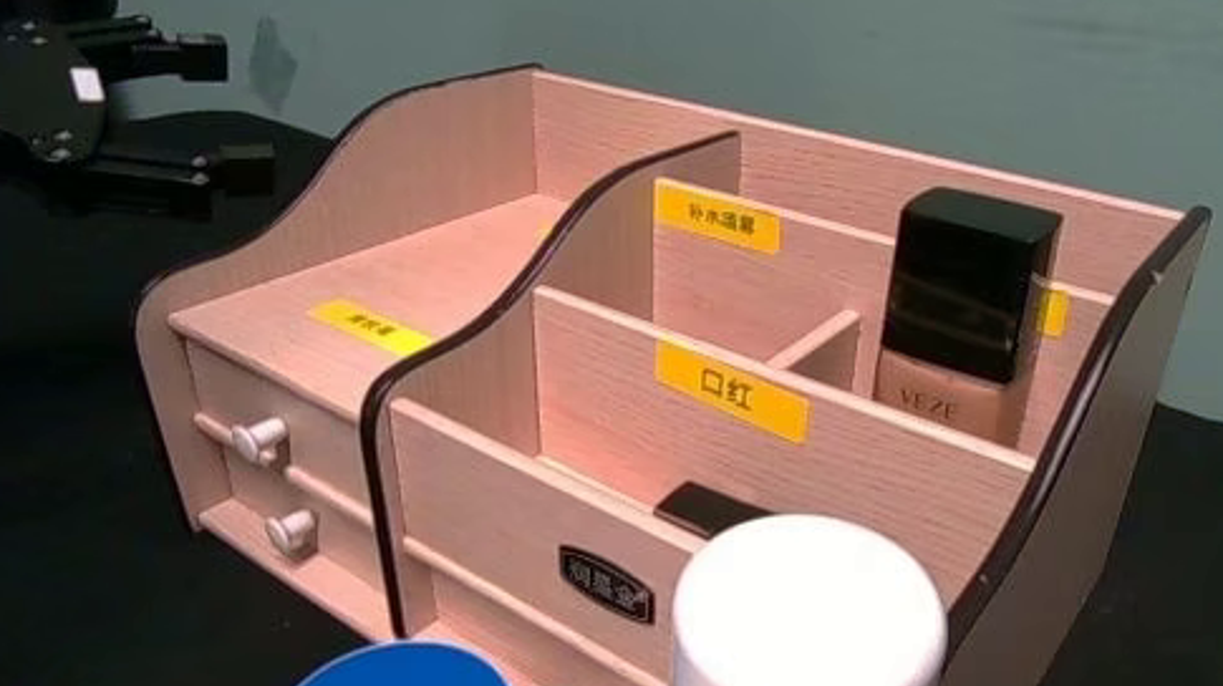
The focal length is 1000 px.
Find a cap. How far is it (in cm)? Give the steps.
Pixel: (810, 624)
Edge pixels: (673, 666), (937, 680)
Apparent size = sqrt((937 - 673)**2 + (680 - 666)**2) = 264 px
Real size ~ 3.2 cm
Distance from the camera = focal length * real size / apparent size = 1000 * 3.2 / 264 = 12.1 cm
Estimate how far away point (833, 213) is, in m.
0.361
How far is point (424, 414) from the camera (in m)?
0.265
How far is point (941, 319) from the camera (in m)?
0.259
